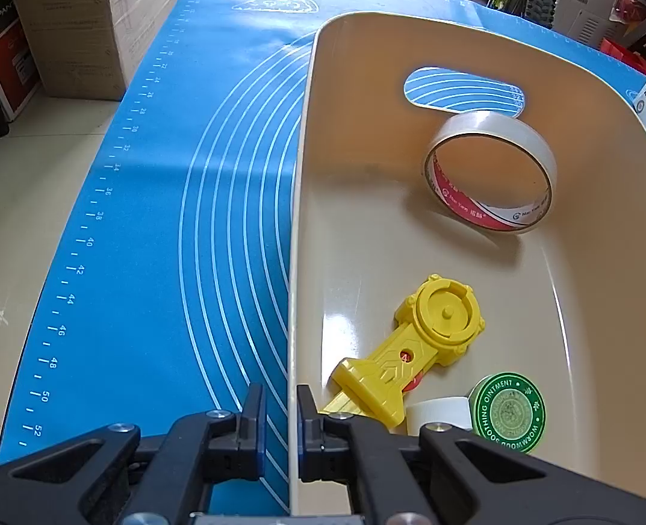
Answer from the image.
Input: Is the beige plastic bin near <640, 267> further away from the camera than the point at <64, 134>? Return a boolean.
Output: False
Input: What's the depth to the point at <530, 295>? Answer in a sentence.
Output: Relative to the camera, the point at <530, 295> sits at a depth of 27.6 cm.
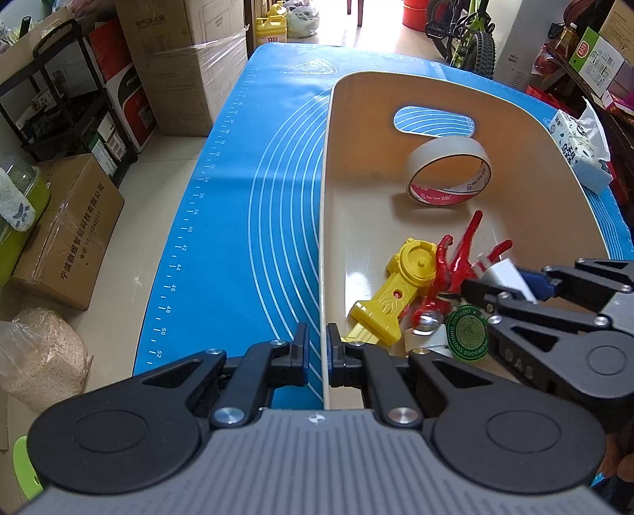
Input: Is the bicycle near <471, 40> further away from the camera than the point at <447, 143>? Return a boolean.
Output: True
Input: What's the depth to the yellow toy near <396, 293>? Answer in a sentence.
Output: Relative to the camera, the yellow toy near <396, 293> sits at a depth of 22.4 cm.
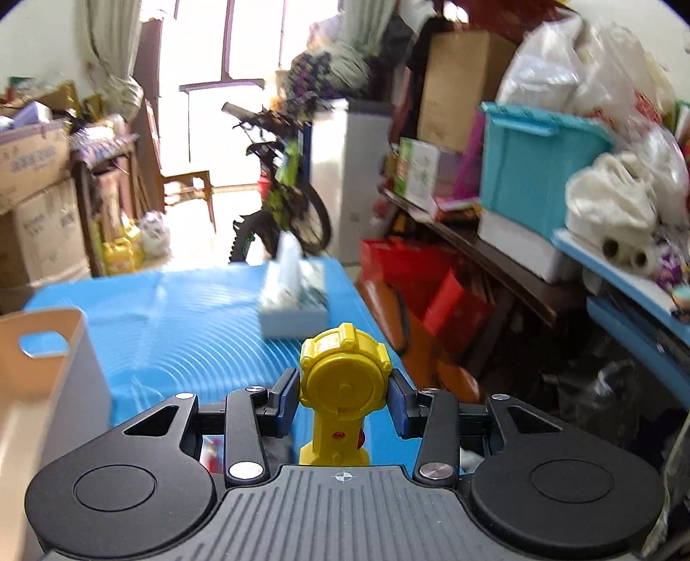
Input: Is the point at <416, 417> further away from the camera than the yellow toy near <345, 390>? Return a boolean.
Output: False
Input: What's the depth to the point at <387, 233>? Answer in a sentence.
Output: Relative to the camera, the point at <387, 233> sits at a depth of 127.8 cm.
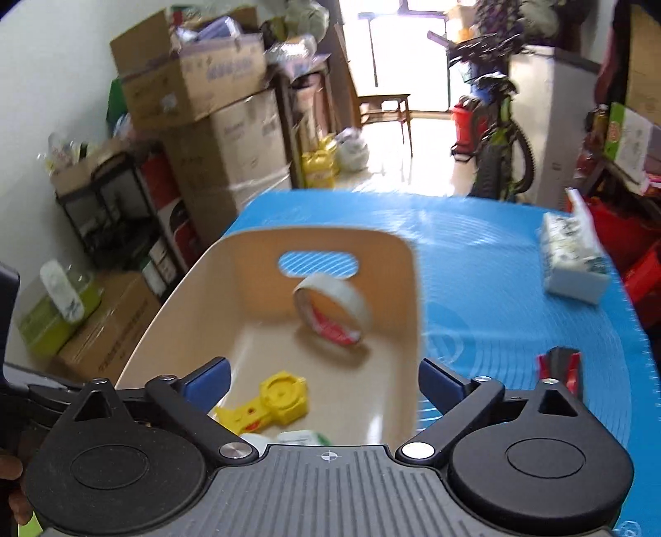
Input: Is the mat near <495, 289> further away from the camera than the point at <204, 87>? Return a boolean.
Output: False
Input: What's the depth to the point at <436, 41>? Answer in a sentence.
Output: Relative to the camera, the point at <436, 41> sits at a depth of 91.5 cm.
